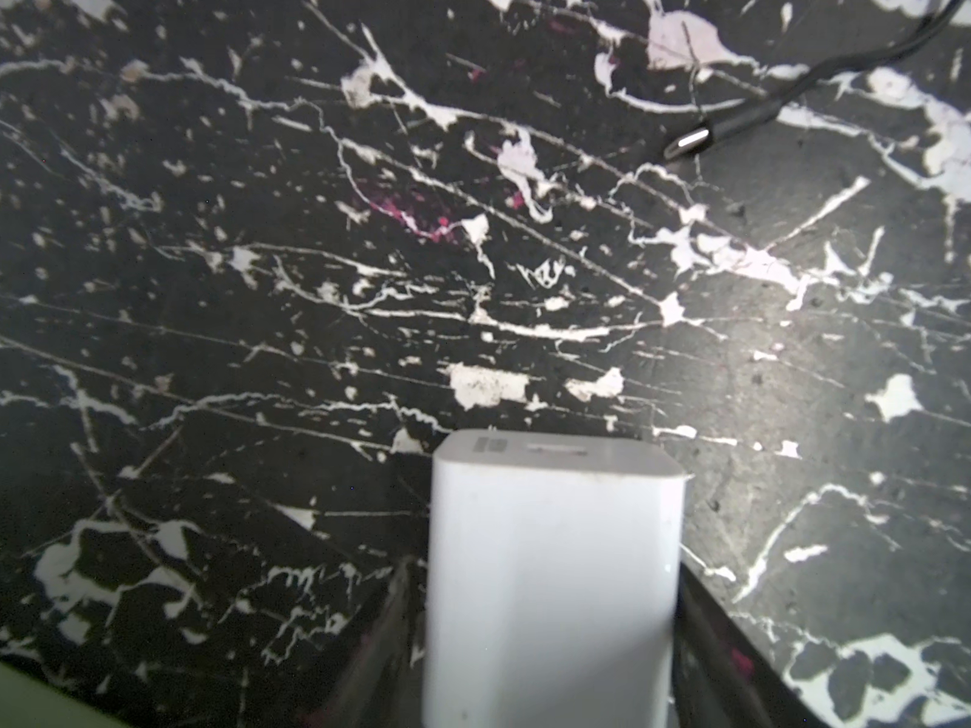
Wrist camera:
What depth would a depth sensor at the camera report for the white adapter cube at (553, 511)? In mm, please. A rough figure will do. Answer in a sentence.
The camera is separated from the white adapter cube by 74 mm.
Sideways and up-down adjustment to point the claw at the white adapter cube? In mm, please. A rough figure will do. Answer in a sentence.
To line the gripper up with the white adapter cube, it should move 2 mm right and 31 mm up.
